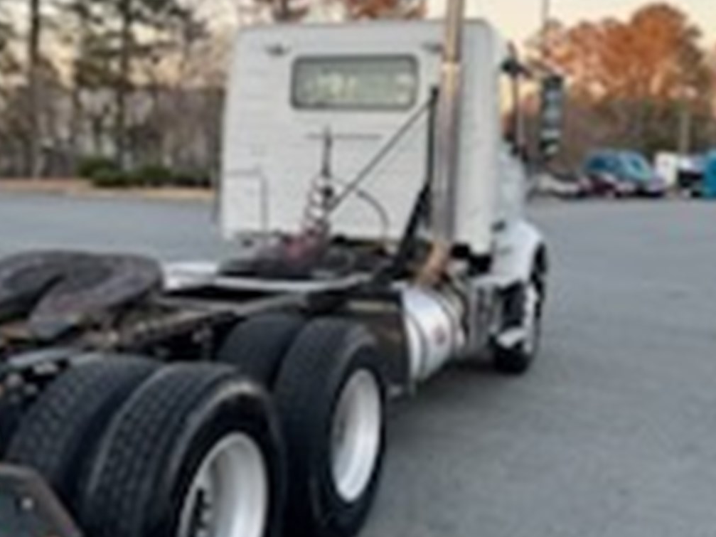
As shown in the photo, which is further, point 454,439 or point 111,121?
point 111,121

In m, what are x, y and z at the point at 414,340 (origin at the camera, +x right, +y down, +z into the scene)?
(0.32, 0.40, 5.58)

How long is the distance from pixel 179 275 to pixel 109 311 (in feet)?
6.15

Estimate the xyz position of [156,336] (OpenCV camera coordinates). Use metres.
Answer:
(-0.84, 0.28, 4.16)

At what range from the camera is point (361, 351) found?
4493 millimetres

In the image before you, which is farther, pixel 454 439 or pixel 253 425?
pixel 454 439

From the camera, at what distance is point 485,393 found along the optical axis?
23.6ft

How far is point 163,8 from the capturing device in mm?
44939

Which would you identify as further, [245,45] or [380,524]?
[245,45]

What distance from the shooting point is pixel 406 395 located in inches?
221

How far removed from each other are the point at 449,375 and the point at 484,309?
1.03m

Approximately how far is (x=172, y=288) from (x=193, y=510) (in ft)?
7.73

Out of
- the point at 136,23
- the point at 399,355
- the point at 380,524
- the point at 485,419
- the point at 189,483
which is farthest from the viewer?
the point at 136,23

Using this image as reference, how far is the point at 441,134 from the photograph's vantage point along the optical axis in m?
6.56

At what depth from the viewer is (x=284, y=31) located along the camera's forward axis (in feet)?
24.1

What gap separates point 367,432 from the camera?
4.60m

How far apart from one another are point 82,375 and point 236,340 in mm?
1378

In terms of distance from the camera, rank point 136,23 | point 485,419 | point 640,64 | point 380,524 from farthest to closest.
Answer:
point 640,64, point 136,23, point 485,419, point 380,524

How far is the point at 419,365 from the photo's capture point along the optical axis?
18.5 feet

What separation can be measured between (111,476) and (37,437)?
26 centimetres

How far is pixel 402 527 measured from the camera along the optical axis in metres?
4.53

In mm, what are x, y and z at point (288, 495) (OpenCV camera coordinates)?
(-279, 909, 3996)

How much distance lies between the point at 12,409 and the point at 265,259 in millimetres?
3074
